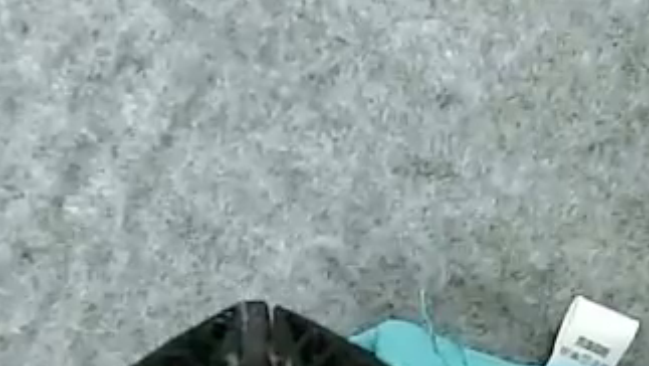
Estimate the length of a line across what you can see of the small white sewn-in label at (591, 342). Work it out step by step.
True size ≈ 1.3 cm
Opposite edges: (560, 330), (621, 355)
Size in pixels = √((621 − 560)² + (355 − 330)²) = 66 px
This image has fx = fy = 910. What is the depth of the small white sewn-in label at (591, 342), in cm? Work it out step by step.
Depth = focal length × true size / size in pixels = 910 × 1.3 / 66 = 17.9 cm
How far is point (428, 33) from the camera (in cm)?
16.8
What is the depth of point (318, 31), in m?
0.165
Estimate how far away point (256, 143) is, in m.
0.163
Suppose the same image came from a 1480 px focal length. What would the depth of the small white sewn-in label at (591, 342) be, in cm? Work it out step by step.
Depth = focal length × true size / size in pixels = 1480 × 1.3 / 66 = 29.2 cm
